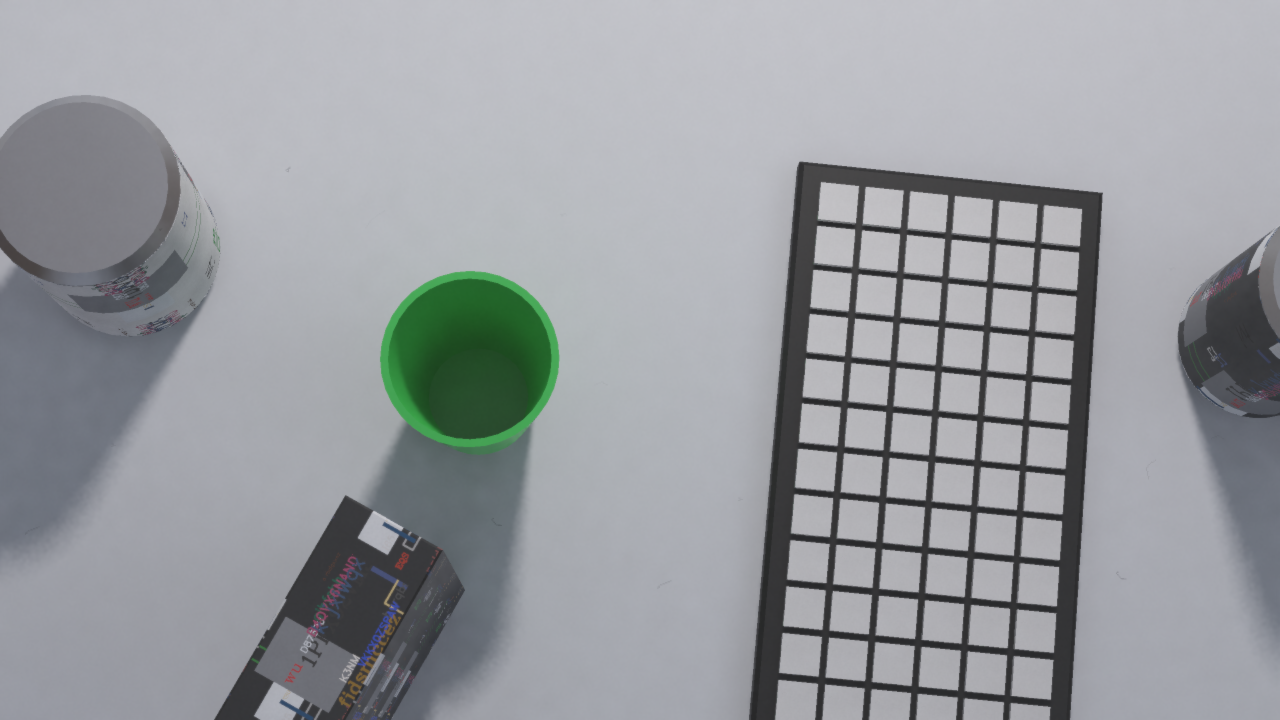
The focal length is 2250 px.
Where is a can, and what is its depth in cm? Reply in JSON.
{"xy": [105, 215], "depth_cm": 84.3}
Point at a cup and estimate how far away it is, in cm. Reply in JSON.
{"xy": [470, 360], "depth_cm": 94.5}
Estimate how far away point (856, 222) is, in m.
0.951
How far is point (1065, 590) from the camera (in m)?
0.927
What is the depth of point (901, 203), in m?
0.951
